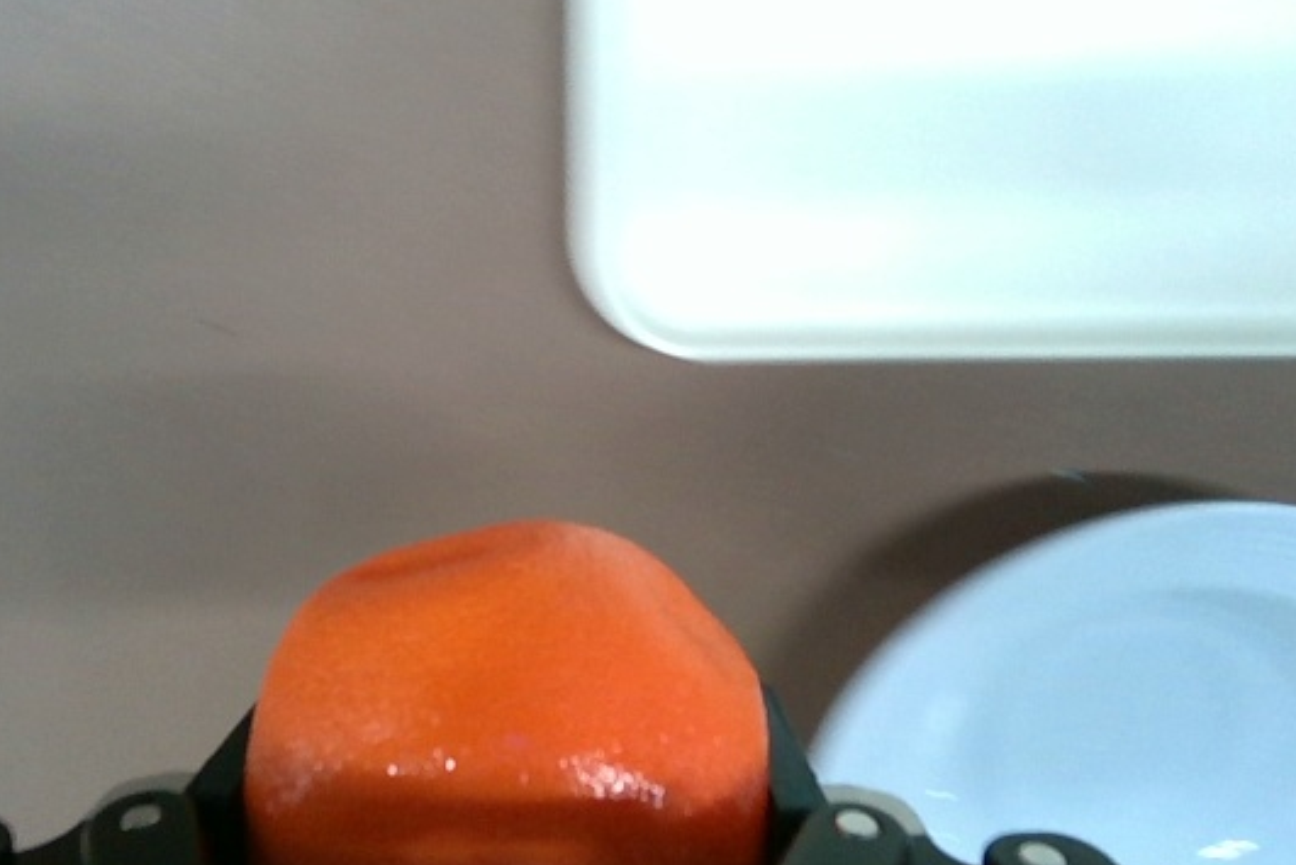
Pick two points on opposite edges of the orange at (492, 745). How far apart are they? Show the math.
Physical size ≈ 6.7 cm
Endpoints: (249, 745), (766, 745)
Size in the image = 766 - 249 = 517 px
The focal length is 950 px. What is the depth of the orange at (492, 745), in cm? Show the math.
Depth = focal length * physical size / size in the image = 950 * 6.7 / 517 = 12.3 cm
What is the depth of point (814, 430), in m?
0.285
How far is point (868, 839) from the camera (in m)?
0.109
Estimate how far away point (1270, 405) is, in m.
0.282
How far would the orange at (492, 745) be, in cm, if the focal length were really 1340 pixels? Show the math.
Depth = focal length * physical size / size in the image = 1340 * 6.7 / 517 = 17.4 cm
